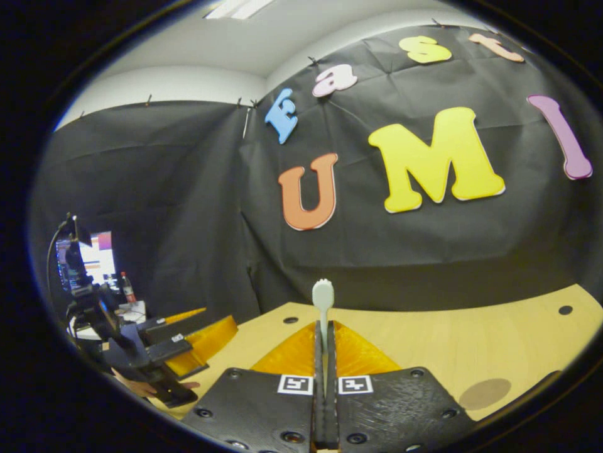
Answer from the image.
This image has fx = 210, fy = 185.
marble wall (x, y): no marble wall visible
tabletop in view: yep
